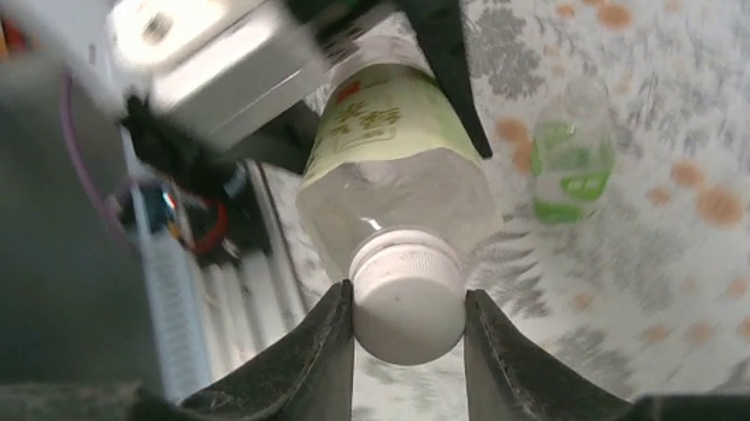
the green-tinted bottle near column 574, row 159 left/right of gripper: right
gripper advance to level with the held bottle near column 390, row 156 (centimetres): 4.4
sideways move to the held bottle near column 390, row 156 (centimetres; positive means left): +0.7
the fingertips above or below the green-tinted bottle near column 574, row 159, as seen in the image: below
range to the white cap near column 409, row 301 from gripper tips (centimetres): 1.2
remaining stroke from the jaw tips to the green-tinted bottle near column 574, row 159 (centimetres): 22.7
